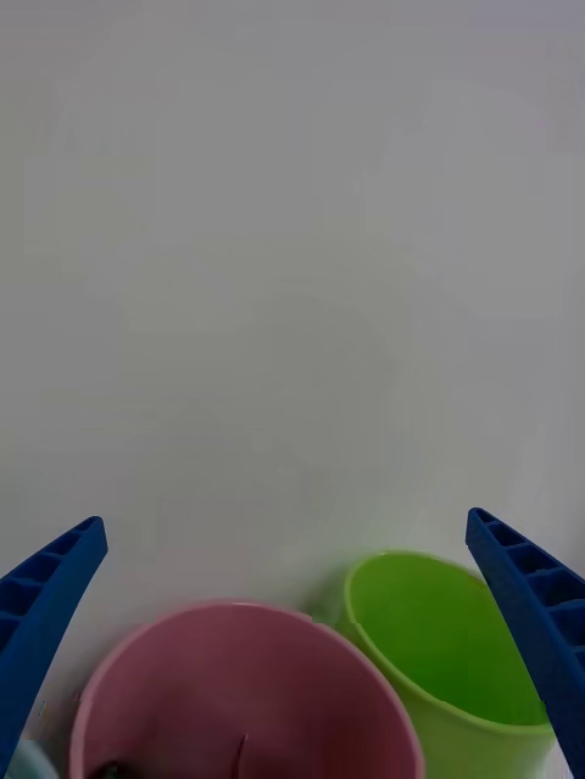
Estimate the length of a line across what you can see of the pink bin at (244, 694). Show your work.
Physical span ≈ 16.2 cm
Opposite edges: (84, 690), (393, 690)
Span in the image = 393 - 84 = 309 px
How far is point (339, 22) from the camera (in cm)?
26.9
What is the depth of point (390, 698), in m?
0.262
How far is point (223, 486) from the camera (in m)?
0.286
